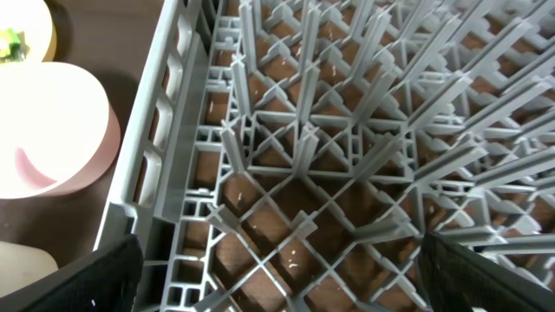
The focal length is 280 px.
### What's the distance to pixel (231, 269) from the camera position?
The camera is 9.1 inches from pixel (231, 269).

### Between pixel (51, 237) and pixel (101, 39), what's the distance?
About 8.4 inches apart.

### Depth reading at pixel (506, 149)?
Roughly 9.9 inches.

### what is distance of pixel (271, 257) to the camera
About 9.2 inches.

